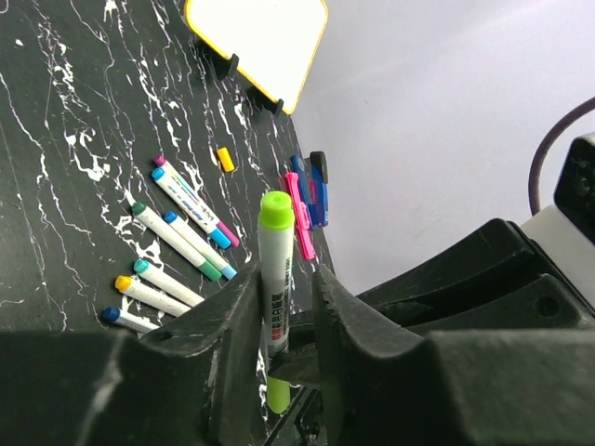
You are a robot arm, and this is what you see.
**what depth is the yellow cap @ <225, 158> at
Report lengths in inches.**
Measured from the camera, the yellow cap @ <225, 158> is 18.5 inches away.

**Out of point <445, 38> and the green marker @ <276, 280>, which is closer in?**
Checking point <445, 38> against the green marker @ <276, 280>, the one with less depth is the green marker @ <276, 280>.

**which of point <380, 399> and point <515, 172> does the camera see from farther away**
Of point <380, 399> and point <515, 172>, the one sitting further away is point <515, 172>.

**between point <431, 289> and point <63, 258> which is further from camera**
Comparing point <431, 289> with point <63, 258>, the object at greater depth is point <63, 258>.

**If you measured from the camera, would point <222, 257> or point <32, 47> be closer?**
Of point <222, 257> and point <32, 47>, the camera is closer to point <32, 47>.

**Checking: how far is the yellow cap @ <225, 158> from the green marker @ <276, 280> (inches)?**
The Euclidean distance from the yellow cap @ <225, 158> to the green marker @ <276, 280> measures 14.8 inches.

